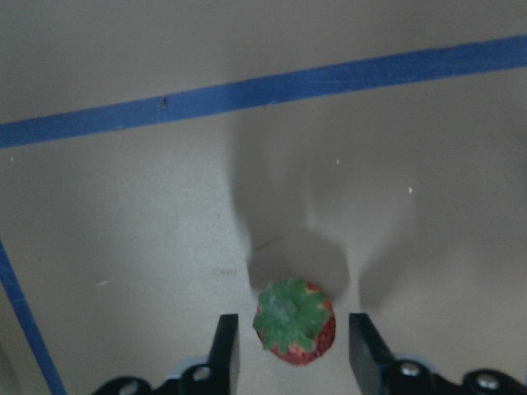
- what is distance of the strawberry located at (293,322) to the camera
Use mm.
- 136mm
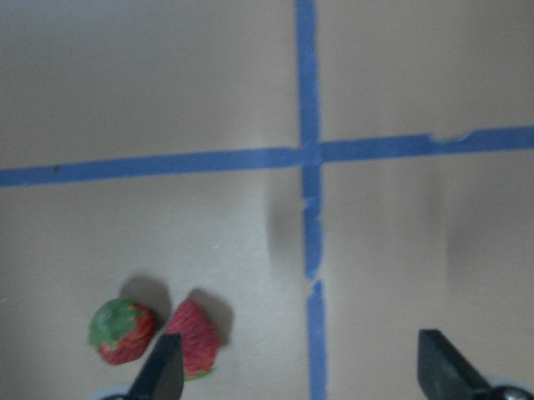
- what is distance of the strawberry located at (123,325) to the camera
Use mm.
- 192mm
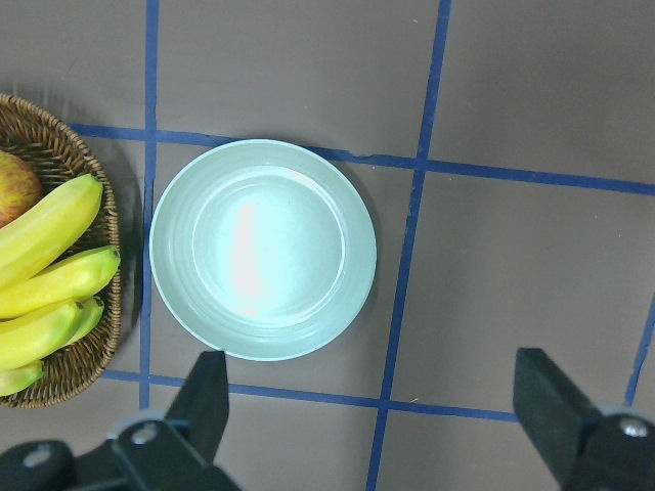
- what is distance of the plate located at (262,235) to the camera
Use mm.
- 431mm
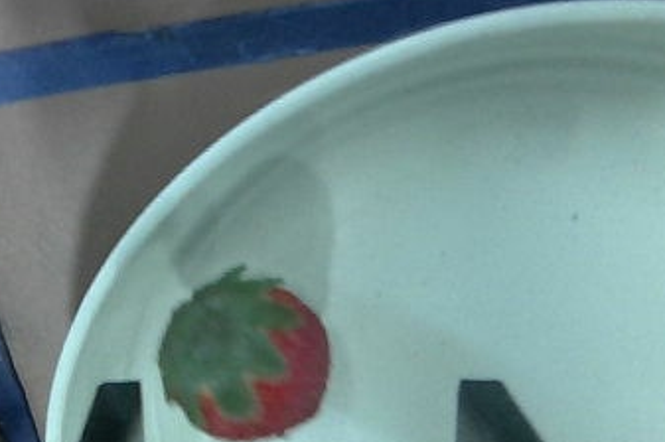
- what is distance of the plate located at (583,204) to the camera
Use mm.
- 182mm
